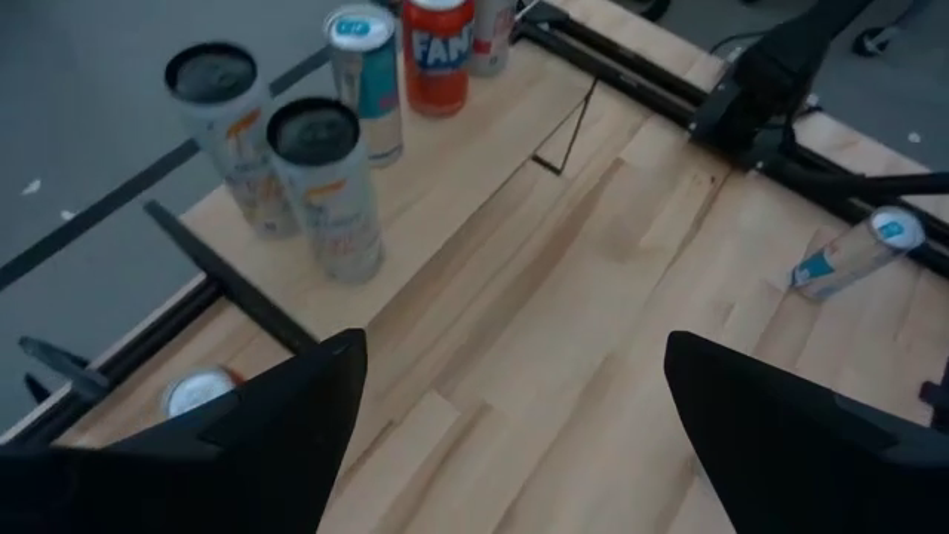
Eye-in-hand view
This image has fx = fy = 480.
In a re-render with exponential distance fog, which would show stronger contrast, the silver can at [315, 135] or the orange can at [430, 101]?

the silver can

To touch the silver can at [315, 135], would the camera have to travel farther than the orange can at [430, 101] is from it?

no

